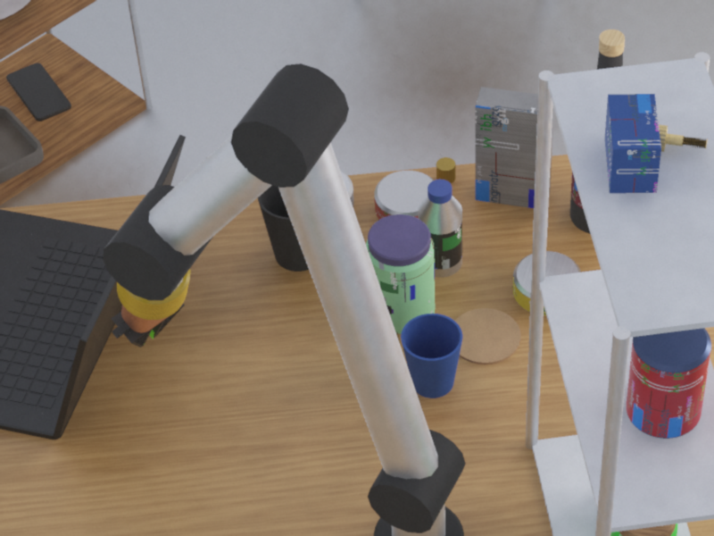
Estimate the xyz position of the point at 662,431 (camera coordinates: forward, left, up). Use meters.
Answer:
(1.825, -0.297, -0.159)

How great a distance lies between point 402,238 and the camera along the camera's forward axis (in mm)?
2245

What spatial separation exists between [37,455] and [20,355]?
149mm

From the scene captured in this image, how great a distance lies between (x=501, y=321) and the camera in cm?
232.7

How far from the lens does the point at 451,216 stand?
2316 mm

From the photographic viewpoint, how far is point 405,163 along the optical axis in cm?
339.0

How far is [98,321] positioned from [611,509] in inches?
26.34

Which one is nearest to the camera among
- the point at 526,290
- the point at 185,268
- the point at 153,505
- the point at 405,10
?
the point at 185,268

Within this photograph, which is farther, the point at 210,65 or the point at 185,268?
the point at 210,65

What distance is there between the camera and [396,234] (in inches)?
88.55

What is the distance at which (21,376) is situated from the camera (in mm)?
2289

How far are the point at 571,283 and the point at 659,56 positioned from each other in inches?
65.61

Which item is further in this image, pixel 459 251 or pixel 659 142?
pixel 459 251

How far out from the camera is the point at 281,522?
2143 millimetres

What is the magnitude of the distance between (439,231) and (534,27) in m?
1.39

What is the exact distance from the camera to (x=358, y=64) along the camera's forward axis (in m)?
3.58

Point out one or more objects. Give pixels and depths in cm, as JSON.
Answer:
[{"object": "jar", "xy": [403, 266], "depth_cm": 223.4}, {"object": "coaster", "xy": [488, 336], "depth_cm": 231.1}]

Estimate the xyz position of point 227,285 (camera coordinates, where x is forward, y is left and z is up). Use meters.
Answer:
(2.392, 0.165, -0.022)
